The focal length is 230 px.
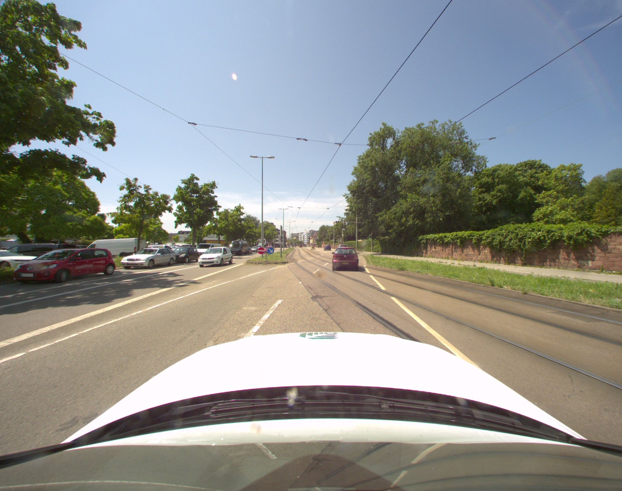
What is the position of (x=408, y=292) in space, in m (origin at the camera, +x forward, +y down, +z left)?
(7.38, 1.50, -2.93)

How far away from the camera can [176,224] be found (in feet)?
98.9

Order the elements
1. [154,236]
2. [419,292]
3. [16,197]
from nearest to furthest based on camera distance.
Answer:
[419,292] < [16,197] < [154,236]

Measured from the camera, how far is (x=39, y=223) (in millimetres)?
31140

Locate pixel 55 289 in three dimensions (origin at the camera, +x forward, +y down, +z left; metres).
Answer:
(8.73, 1.67, 9.75)

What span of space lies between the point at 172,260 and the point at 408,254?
26.1 metres

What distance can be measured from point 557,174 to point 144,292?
6924 centimetres

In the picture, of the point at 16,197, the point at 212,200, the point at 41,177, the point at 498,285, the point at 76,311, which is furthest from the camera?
the point at 212,200

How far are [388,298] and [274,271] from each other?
27.1 feet

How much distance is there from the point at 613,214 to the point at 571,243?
4884cm

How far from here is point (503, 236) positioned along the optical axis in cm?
1543

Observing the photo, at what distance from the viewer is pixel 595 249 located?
11.2 metres

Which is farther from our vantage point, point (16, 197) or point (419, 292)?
point (16, 197)

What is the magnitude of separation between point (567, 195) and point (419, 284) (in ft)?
206

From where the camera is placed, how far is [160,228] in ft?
200

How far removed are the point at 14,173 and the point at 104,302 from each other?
12.1m

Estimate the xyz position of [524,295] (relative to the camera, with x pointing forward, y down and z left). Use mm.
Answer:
(6799, 1485, -6098)

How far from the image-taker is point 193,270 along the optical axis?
14.3 metres

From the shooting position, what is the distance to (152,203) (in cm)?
2031

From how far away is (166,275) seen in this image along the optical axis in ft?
39.6

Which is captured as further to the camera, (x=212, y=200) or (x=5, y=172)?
(x=212, y=200)

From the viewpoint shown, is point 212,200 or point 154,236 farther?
point 154,236

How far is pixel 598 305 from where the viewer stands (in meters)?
5.48
